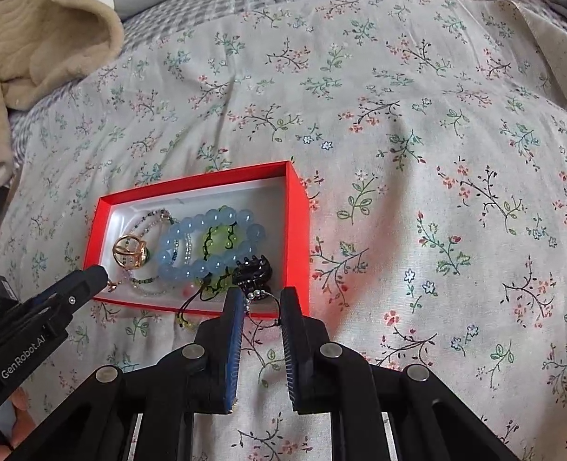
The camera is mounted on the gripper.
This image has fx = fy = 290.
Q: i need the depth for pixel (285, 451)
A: 152 mm
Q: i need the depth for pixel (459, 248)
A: 179 mm
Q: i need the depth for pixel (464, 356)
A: 151 mm
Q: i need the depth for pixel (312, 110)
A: 258 mm
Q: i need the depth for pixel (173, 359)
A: 73 mm
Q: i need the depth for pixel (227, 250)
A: 178 mm
